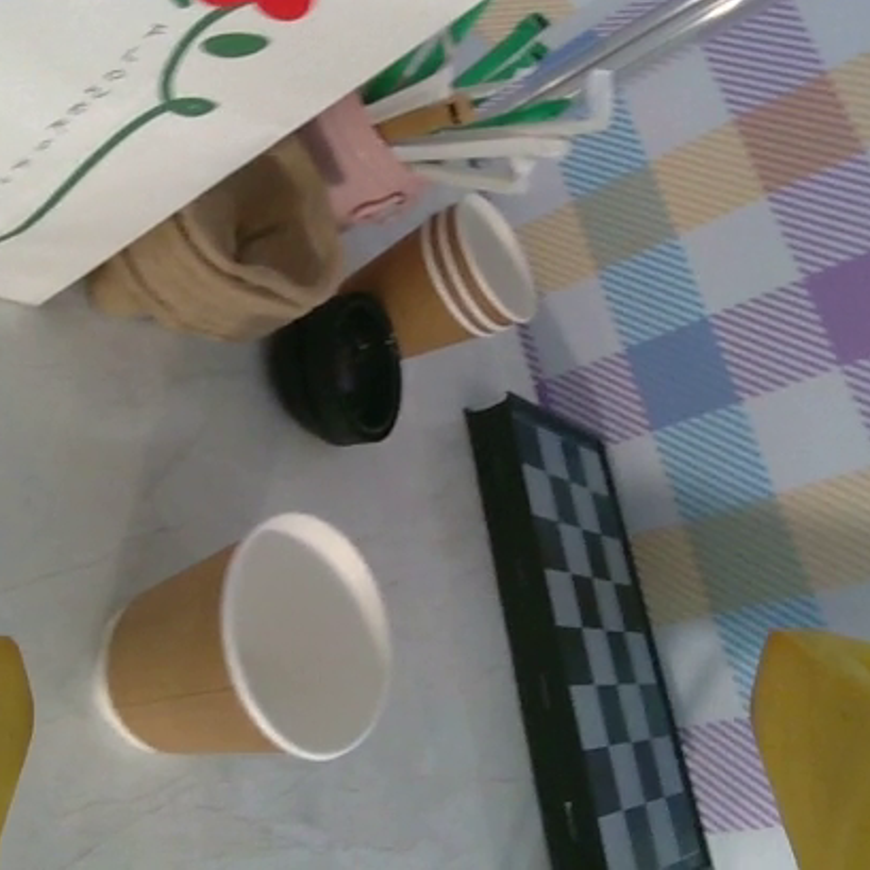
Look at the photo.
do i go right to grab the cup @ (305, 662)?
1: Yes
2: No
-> 2
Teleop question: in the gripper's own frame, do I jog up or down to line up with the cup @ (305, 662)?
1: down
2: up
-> 1
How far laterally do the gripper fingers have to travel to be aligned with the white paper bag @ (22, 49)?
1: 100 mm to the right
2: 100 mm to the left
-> 2
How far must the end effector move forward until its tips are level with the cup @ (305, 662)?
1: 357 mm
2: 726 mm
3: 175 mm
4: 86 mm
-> 3
